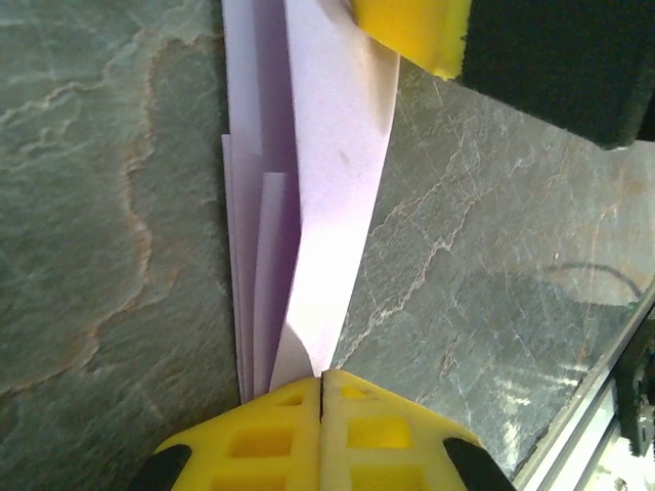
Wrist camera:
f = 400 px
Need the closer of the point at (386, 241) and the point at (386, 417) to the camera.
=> the point at (386, 417)
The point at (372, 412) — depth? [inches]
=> approximately 2.8 inches
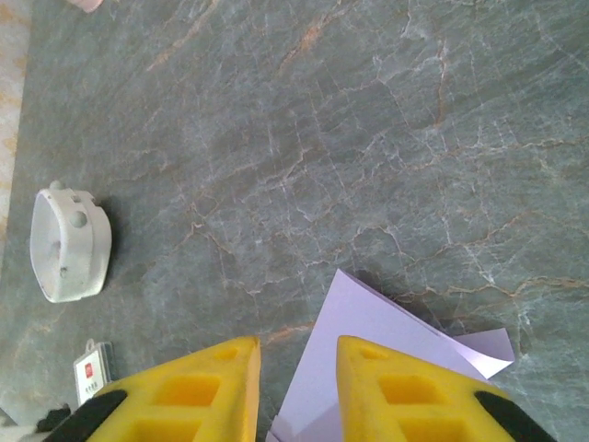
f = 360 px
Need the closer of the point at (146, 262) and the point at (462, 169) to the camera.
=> the point at (462, 169)
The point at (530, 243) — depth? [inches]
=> approximately 5.5 inches
